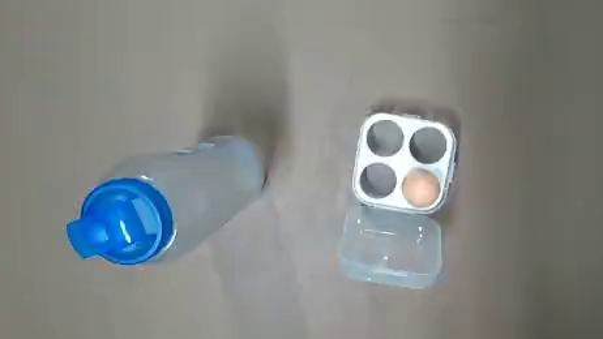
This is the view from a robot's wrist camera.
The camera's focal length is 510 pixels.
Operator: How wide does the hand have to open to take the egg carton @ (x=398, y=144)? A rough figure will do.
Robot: ~11 centimetres.
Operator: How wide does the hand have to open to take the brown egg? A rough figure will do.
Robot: ~4 centimetres.
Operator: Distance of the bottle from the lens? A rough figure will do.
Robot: ~36 centimetres.
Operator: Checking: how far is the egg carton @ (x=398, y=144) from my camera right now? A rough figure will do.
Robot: ~56 centimetres.
